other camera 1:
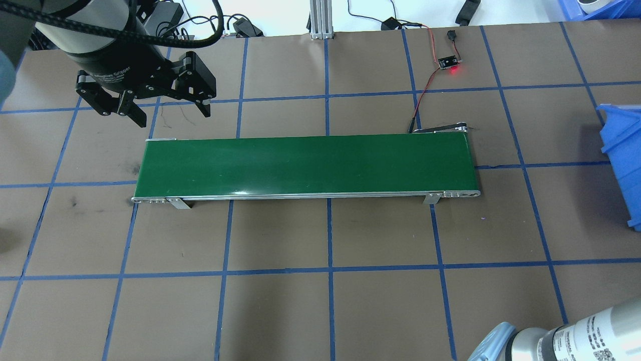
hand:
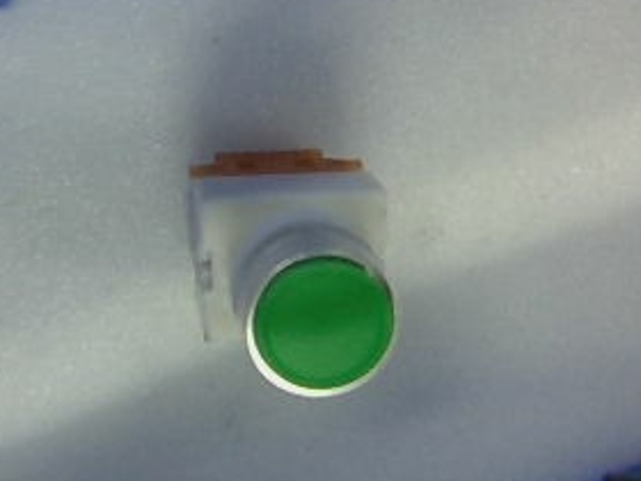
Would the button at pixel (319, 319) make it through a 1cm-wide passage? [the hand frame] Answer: No.
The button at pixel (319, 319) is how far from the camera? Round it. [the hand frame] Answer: 20cm.
